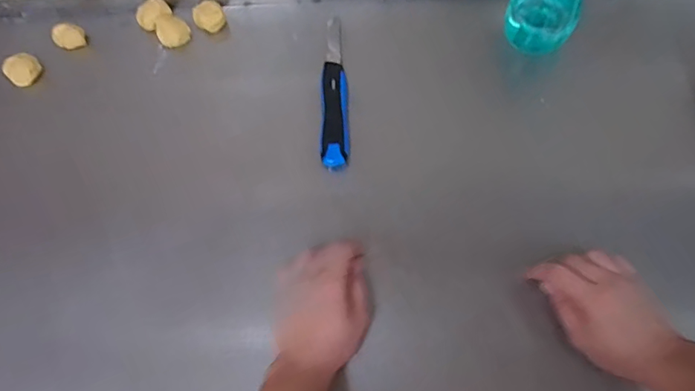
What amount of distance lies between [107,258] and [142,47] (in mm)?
313

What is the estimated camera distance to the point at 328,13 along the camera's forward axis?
2.336 ft

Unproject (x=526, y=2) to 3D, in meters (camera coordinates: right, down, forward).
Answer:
(0.236, -0.254, 0.652)

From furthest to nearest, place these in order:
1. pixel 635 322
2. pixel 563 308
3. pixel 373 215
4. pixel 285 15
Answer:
pixel 285 15 → pixel 373 215 → pixel 563 308 → pixel 635 322

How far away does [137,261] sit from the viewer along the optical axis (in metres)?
0.585

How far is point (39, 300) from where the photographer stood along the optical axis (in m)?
0.557

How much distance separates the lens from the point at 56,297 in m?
0.560

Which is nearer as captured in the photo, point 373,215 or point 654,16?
point 373,215

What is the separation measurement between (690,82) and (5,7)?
38.35 inches

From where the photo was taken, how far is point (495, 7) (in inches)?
28.75

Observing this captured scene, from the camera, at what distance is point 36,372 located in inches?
20.91

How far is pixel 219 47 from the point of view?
2.342 ft

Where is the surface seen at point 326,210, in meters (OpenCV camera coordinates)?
(-0.025, 0.018, 0.591)

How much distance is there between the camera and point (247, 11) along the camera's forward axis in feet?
2.399

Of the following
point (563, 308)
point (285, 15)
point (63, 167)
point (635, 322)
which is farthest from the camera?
point (285, 15)

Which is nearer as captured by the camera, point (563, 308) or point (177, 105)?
point (563, 308)

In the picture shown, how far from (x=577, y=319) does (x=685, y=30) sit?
47.9 cm

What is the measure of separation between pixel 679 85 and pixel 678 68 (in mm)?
23

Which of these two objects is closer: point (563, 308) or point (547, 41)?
point (563, 308)

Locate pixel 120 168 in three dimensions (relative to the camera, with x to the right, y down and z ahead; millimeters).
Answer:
(-294, -35, 640)

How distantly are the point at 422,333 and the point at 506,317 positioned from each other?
0.091m

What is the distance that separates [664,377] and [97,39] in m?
0.798

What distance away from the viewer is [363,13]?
72.5 cm
